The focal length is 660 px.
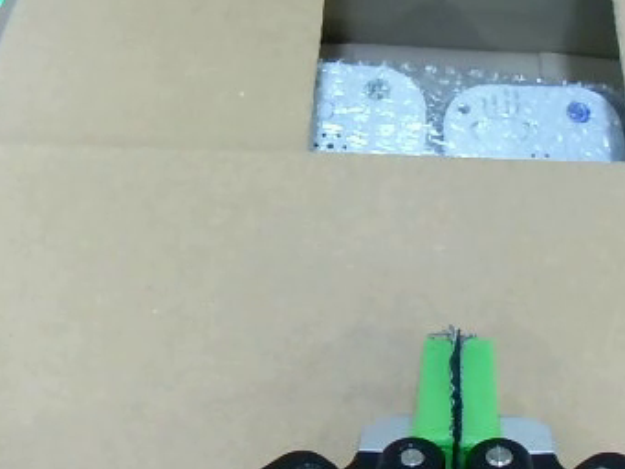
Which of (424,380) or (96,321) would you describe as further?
(96,321)

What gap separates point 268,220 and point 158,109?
0.06 meters

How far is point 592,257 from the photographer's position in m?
0.17

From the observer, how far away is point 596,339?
160 millimetres

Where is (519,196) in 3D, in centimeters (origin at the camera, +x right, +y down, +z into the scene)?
(5.8, -1.0, 17.9)

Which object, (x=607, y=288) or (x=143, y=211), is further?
(x=143, y=211)

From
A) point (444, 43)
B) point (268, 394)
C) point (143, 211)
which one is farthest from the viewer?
point (444, 43)

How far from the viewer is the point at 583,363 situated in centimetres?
15.8

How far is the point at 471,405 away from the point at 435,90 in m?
0.15

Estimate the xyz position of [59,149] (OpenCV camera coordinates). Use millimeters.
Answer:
(-81, -26, 200)

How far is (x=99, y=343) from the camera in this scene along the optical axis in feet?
0.57

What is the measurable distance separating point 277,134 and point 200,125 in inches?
0.97

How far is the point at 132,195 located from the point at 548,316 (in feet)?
0.40

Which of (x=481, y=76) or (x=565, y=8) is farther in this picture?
(x=565, y=8)

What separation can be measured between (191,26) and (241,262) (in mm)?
90

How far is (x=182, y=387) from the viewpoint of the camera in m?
0.17

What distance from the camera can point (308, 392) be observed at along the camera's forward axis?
16.3 centimetres

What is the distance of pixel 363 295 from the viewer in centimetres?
17.2

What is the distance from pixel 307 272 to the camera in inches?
6.94

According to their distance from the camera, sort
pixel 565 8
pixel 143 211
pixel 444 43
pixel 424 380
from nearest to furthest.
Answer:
pixel 424 380 → pixel 143 211 → pixel 565 8 → pixel 444 43

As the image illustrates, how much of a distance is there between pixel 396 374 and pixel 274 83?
98 mm

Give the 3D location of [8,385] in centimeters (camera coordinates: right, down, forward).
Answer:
(-8.6, 4.3, 17.1)

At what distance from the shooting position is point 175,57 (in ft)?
0.70
